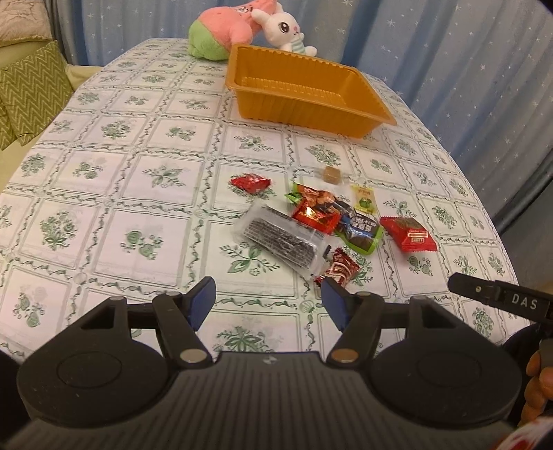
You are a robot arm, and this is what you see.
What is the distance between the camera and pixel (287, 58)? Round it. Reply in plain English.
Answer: The camera sees pixel (287, 58) at a depth of 17 inches.
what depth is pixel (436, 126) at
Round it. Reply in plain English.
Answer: Relative to the camera, pixel (436, 126) sits at a depth of 33 inches.
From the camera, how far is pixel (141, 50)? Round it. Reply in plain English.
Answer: Pixel (141, 50) has a depth from the camera of 20 inches.
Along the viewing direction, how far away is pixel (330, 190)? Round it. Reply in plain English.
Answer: The camera's distance to pixel (330, 190) comes out to 12 inches.
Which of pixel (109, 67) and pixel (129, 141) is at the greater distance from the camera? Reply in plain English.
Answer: For pixel (109, 67) versus pixel (129, 141), the deeper object is pixel (109, 67).
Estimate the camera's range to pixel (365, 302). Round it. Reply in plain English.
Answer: Pixel (365, 302) lies at roughly 4 inches from the camera.
